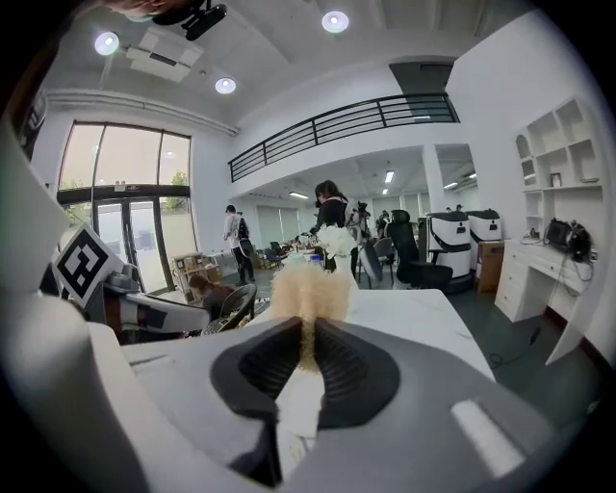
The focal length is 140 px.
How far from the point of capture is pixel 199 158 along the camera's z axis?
3.355 m

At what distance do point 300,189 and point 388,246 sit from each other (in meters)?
3.807

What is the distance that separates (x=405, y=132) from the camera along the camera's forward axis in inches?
81.34

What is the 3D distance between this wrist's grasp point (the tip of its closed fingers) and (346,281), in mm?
49

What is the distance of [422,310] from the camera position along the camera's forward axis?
405 millimetres

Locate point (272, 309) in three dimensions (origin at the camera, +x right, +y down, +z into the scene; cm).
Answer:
(-3.4, 6.0, 12.8)

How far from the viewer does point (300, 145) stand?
10.311ft

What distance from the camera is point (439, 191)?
2037mm

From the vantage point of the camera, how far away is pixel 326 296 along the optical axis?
117 mm

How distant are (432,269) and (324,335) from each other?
5.761 ft

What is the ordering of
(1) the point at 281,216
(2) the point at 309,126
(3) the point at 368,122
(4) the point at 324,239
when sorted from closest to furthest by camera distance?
(4) the point at 324,239
(3) the point at 368,122
(2) the point at 309,126
(1) the point at 281,216

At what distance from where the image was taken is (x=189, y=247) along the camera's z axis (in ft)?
11.087

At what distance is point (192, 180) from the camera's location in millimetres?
3261

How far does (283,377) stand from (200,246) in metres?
4.518

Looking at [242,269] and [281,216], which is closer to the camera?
[242,269]

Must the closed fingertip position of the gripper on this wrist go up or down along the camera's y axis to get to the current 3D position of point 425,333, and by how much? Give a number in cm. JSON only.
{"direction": "down", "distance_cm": 19.7}

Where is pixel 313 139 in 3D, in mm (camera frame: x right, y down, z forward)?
(114, -2505, 2961)

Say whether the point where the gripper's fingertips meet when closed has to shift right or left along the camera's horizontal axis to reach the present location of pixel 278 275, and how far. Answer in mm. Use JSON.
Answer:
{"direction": "left", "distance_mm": 21}

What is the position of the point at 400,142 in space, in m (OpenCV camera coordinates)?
(1.783, -1.998, 2.159)

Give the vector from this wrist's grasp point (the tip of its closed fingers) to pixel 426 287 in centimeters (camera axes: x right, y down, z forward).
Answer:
(124.3, 38.5, 112.7)

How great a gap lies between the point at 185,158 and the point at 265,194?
295.8 centimetres

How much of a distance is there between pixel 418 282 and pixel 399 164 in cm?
310.7

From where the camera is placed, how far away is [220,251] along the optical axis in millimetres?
3848

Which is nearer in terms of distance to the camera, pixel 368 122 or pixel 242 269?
pixel 368 122

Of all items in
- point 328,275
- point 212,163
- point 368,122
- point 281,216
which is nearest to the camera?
point 328,275

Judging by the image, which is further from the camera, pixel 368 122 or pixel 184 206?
pixel 184 206

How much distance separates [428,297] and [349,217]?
0.994m
